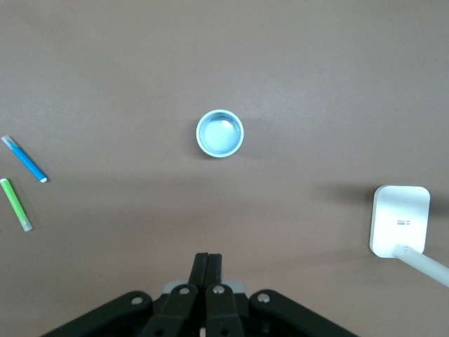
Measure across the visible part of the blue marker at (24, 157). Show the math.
Actual size ≈ 13.5 cm
Opposite edges: (4, 136), (45, 181)
Apparent size = √((45 − 4)² + (181 − 136)²) = 61 px
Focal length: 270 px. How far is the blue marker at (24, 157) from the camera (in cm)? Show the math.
Depth = focal length × actual size ÷ apparent size = 270 × 13.5 ÷ 61 = 59.8 cm
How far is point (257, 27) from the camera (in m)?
0.576
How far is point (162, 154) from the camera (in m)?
0.614
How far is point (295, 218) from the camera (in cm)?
62.8
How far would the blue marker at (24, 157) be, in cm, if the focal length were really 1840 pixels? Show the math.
Depth = focal length × actual size ÷ apparent size = 1840 × 13.5 ÷ 61 = 407.2 cm
